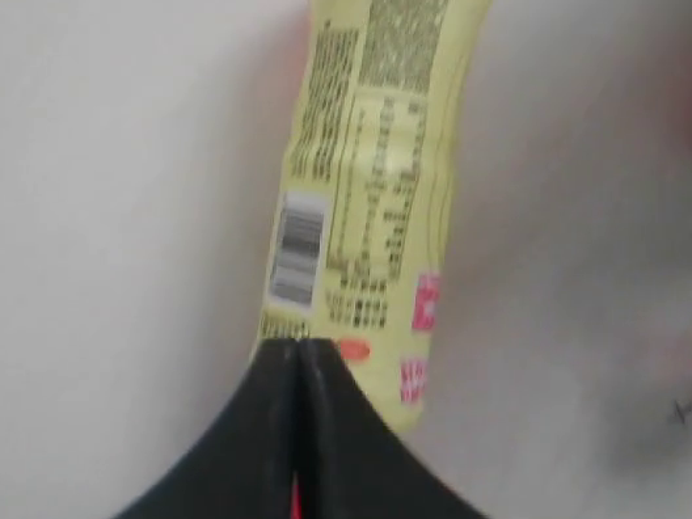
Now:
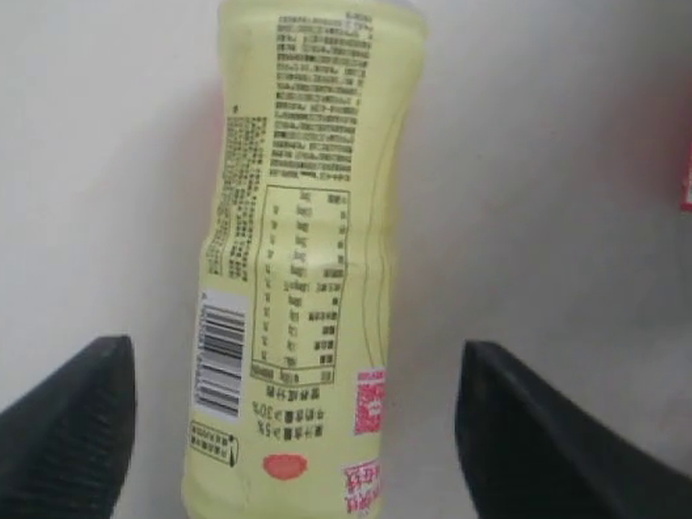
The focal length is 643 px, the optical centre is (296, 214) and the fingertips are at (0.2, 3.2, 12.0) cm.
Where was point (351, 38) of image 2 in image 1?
out of view
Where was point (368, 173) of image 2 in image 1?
[443, 87]
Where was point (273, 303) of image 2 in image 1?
[352, 202]
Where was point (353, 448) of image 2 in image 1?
[409, 343]
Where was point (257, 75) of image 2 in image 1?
out of view
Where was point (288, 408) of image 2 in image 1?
[359, 298]
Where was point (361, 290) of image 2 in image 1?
[428, 196]
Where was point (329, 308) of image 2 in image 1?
[401, 210]
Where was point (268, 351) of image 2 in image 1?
[343, 247]
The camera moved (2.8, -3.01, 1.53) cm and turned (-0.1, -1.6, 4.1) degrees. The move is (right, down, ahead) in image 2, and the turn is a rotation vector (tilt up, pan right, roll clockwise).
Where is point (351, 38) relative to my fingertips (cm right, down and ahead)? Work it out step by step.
Same point in image 1: out of view, so can't triangulate
Depth ≈ 17.1 cm
Right of the camera = (x − centre x) × depth / focal length = (351 − 296) × 17.1 / 643 = 1.5 cm
Down from the camera = (y − centre y) × depth / focal length = (38 − 214) × 17.1 / 643 = -4.7 cm
Offset = (right, down, depth) − fingertips = (1.5, -4.7, 17.1) − (0.2, 3.2, 12.0) = (1.3, -7.9, 5.1) cm
Would the fingertips close on that exact spot? no
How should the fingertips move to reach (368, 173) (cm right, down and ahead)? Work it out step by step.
Same point in image 1: (443, 87)
Lens distortion: small
With the camera's turn undone = (443, 87) rotated by (0.1, 1.6, -4.1) degrees = (452, 74)
Shift in y = 74 − 173 = -99 px
Pixels from centre = 74 − 214 = -140 px
Depth = (focal length × move down − pixels from centre × move ahead) / shift = (643 × (-3.01) − (-140) × 1.53) / (-99) = (-1935.43 − (-214.2)) / (-99) = -1721.23 / (-99) = 17.4 cm
Right of the camera = (x − centre x) × depth / focal length = (368 − 296) × 17.4 / 643 = 1.9 cm
Down from the camera = (y − centre y) × depth / focal length = (173 − 214) × 17.4 / 643 = -1.1 cm
Offset = (right, down, depth) − fingertips = (1.9, -1.1, 17.4) − (0.2, 3.2, 12.0) = (1.7, -4.3, 5.4) cm
Would the fingertips close on that exact spot? no
